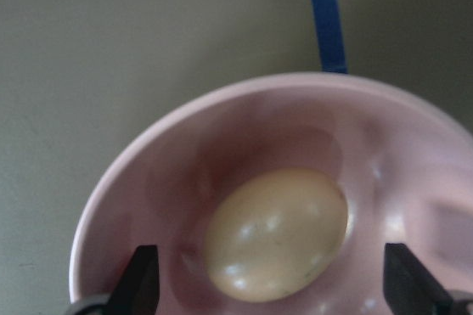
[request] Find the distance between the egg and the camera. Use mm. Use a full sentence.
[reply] The camera's distance to the egg comes out to 136 mm.
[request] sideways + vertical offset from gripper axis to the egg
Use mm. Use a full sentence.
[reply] Relative to where the gripper currently aims, the egg lies 1 mm to the right and 19 mm up.
